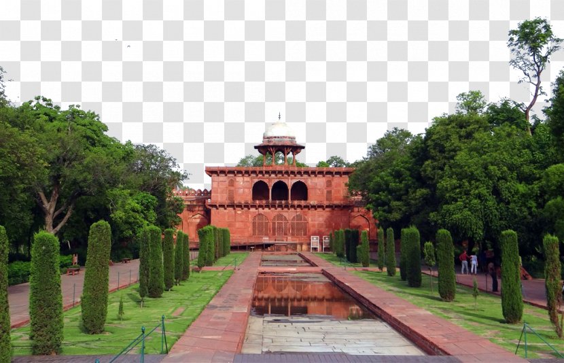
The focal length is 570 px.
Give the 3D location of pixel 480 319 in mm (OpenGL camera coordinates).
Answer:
(5108, -3554, -14609)

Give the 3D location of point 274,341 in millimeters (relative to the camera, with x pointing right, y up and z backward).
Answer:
(-159, -3559, -12641)

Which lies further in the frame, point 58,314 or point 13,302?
point 13,302

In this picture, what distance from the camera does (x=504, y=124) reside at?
102 feet

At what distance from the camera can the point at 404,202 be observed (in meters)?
35.7

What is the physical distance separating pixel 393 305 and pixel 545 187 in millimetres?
8117

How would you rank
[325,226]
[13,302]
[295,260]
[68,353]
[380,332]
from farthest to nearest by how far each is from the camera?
1. [325,226]
2. [295,260]
3. [13,302]
4. [380,332]
5. [68,353]

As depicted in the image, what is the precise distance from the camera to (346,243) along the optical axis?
39.0 meters

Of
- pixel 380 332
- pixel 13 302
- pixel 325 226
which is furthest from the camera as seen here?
pixel 325 226

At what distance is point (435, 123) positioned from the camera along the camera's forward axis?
1342 inches

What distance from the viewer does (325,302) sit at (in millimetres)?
19344

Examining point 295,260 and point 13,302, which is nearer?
point 13,302

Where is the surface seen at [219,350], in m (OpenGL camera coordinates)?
(-1.18, -3.20, -10.79)

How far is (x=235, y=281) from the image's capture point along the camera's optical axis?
2422 centimetres

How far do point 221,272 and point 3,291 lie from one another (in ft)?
65.4

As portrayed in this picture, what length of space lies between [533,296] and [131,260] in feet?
96.4

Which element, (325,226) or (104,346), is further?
(325,226)

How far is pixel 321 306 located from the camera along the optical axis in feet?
60.9

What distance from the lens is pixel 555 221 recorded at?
2106cm

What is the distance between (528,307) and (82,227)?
27077mm

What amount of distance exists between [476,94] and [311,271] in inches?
846

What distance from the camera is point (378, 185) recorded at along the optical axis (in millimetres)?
39750

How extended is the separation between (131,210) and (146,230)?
60.1ft
